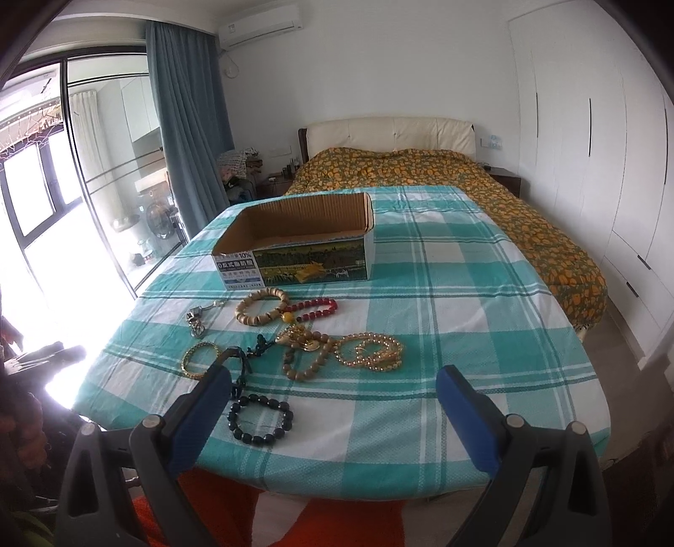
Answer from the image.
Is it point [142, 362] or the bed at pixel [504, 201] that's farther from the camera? bed at pixel [504, 201]
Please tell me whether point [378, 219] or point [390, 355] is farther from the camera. point [378, 219]
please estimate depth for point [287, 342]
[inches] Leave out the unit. 13.4
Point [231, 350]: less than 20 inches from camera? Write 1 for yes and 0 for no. 1
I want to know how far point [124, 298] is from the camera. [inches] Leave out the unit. 58.5
